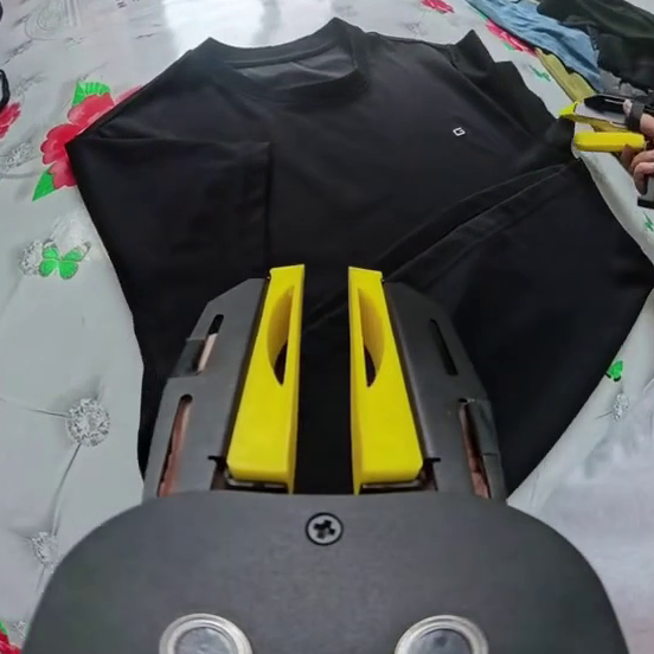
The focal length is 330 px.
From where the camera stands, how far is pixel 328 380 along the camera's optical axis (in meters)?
0.241

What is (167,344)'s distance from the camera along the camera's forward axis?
0.220 metres

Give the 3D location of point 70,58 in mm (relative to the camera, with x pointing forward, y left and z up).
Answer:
(270, 362, 346)

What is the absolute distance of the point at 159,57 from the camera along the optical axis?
0.291m

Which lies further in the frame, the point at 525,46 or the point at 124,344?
the point at 525,46

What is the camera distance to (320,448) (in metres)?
0.230

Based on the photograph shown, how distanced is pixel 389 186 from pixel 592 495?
14.77 inches

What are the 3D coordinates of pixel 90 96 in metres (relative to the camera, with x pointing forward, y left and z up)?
(0.262, 0.279, 0.251)

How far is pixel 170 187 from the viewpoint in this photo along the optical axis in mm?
245

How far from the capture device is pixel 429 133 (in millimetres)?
313

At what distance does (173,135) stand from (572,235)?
0.445 m

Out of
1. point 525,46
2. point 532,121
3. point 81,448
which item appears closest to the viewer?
point 81,448

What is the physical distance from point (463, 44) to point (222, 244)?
0.471 metres

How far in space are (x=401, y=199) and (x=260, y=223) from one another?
13.1cm

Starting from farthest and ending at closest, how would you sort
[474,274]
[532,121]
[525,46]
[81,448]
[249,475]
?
[525,46] → [532,121] → [474,274] → [81,448] → [249,475]

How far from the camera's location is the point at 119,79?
27.3 centimetres

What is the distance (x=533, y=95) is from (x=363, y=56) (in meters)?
0.280

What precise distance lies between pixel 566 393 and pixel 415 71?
0.423m

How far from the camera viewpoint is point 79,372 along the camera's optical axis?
21.1cm

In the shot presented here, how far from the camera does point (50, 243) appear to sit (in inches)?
8.83

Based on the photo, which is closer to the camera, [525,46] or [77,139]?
[77,139]

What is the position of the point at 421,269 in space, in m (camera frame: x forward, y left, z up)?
(0.266, -0.078, 0.047)

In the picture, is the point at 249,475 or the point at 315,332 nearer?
the point at 249,475
